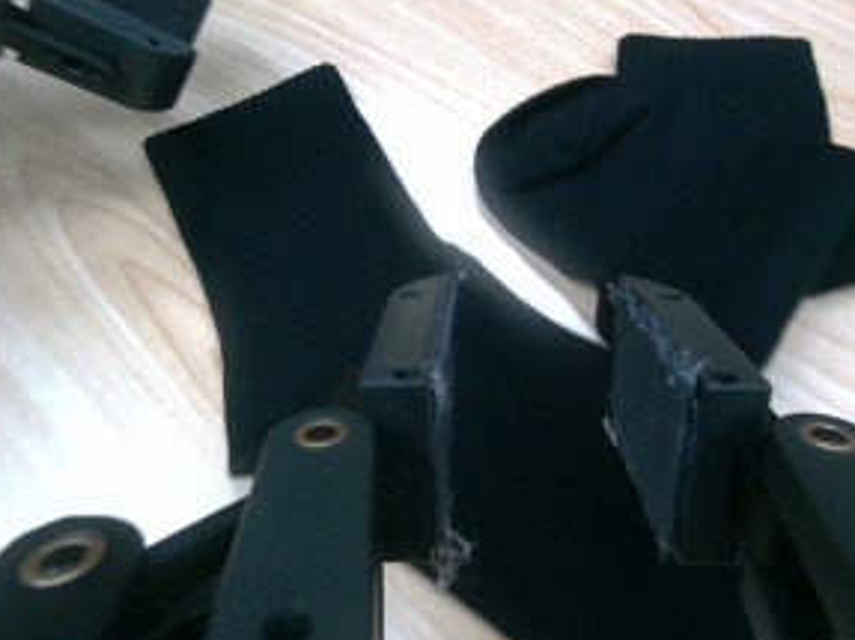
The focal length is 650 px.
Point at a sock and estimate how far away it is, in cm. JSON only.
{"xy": [305, 236], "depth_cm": 21.1}
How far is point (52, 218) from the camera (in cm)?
22.3
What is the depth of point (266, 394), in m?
0.186
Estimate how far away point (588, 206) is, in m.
0.209
